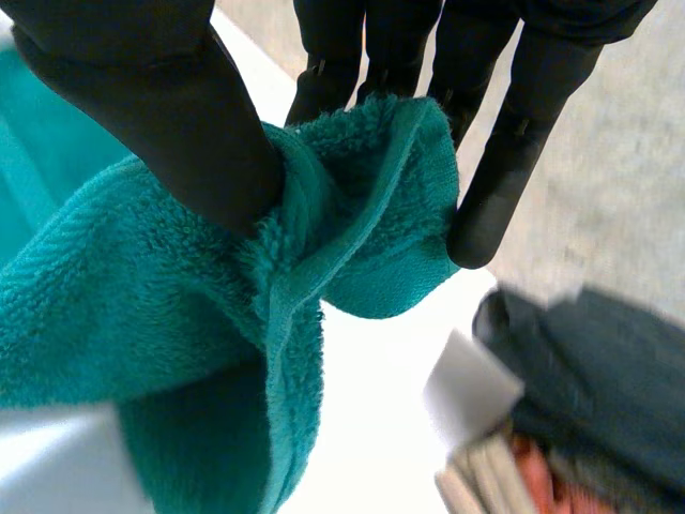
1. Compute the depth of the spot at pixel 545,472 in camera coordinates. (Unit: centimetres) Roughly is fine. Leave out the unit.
28
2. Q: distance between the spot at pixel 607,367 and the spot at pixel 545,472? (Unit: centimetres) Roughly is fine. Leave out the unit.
8
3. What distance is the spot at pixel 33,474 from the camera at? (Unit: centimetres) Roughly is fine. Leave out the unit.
18
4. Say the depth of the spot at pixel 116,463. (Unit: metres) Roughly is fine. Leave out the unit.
0.20
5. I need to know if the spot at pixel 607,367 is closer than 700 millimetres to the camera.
yes
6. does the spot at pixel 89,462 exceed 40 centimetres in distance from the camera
no
